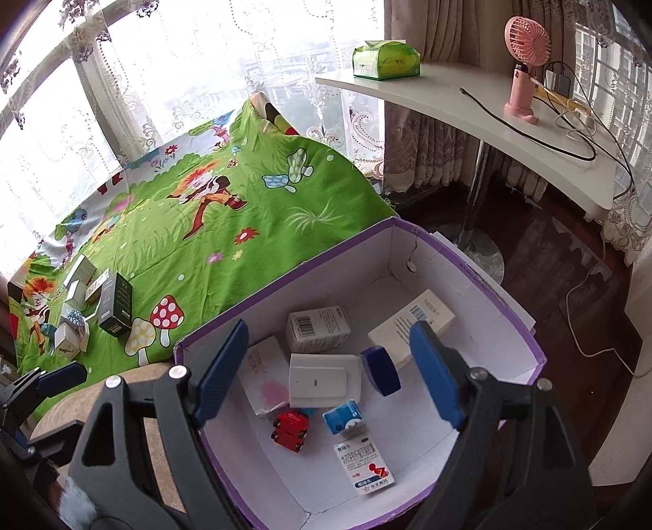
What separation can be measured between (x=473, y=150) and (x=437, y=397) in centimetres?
119.5

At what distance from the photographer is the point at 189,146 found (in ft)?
1.89

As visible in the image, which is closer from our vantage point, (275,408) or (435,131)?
(275,408)

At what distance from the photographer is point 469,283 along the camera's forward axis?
235 mm

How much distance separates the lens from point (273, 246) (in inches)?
11.75

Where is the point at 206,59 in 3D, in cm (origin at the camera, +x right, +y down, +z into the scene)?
(-34.6, -54.6, 48.3)

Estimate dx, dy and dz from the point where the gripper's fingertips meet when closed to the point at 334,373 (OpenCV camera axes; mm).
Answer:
(4, 101, 137)

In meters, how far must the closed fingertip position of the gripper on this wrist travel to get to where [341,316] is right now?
0.18

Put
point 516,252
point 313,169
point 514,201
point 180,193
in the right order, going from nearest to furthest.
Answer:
1. point 313,169
2. point 180,193
3. point 516,252
4. point 514,201

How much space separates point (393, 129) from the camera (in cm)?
85.8

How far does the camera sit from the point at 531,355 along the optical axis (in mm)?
169

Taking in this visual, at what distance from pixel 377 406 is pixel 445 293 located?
0.16m

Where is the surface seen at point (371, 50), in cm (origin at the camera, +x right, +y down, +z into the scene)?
(8.7, -42.6, 39.3)

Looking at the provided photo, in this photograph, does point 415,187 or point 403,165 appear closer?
point 403,165

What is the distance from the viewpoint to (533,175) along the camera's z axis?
3.053ft

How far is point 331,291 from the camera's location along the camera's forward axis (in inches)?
12.47

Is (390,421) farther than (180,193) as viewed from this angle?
No

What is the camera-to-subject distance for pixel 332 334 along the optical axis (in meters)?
0.29

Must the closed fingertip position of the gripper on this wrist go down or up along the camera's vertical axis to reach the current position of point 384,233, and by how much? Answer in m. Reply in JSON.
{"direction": "up", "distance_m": 0.061}

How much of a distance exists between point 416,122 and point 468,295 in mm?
833

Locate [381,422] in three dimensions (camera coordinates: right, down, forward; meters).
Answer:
(0.060, 0.196, 0.239)

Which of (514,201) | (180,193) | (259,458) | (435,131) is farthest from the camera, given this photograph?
(514,201)

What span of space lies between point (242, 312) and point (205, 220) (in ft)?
0.63

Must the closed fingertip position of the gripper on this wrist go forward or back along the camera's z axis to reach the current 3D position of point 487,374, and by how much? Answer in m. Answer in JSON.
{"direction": "back", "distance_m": 0.062}

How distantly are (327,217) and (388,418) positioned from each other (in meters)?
0.26

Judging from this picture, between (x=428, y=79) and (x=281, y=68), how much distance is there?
0.41 metres

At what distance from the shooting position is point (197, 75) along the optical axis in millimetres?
505
